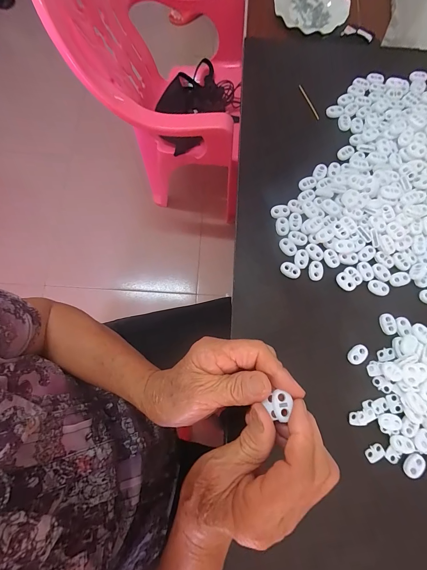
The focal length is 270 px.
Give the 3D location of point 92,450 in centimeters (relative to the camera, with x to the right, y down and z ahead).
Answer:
(-11.7, 16.1, 26.2)

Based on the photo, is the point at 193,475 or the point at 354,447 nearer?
the point at 193,475

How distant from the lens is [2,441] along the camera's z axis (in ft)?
0.624

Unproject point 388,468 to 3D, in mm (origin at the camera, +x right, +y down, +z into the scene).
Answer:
(171, 178, 263)

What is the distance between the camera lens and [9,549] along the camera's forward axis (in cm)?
16.6

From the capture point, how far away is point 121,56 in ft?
2.599

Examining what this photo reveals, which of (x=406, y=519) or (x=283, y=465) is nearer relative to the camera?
(x=283, y=465)

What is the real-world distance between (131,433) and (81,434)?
0.208 ft

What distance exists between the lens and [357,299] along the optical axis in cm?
29.9

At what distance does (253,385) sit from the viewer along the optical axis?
195 millimetres

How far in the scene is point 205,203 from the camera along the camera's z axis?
1.225 meters

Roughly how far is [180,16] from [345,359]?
2057 mm

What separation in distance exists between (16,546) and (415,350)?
1.178 feet

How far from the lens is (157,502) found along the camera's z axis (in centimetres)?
33.2

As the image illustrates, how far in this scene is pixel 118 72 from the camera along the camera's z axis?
0.785 metres

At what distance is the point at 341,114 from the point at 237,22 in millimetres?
757

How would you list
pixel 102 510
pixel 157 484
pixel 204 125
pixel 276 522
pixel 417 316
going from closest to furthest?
1. pixel 276 522
2. pixel 102 510
3. pixel 417 316
4. pixel 157 484
5. pixel 204 125

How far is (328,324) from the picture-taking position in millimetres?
293

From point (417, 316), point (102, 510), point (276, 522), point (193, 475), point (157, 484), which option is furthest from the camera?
point (157, 484)

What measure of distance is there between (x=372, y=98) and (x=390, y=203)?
16.0 centimetres

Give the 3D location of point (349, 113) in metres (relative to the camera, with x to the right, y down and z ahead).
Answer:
(0.180, -0.226, 0.356)

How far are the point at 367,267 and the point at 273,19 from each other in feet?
2.472

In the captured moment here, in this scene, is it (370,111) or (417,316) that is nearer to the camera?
(417,316)
